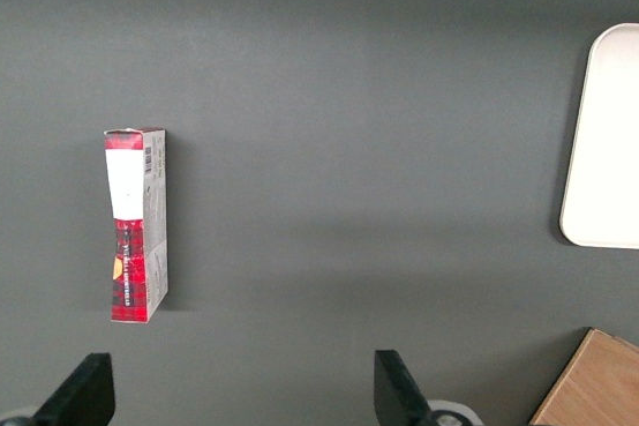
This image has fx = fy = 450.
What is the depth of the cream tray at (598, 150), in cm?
53.1
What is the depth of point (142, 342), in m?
0.57
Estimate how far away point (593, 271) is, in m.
0.56
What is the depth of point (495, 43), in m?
0.51
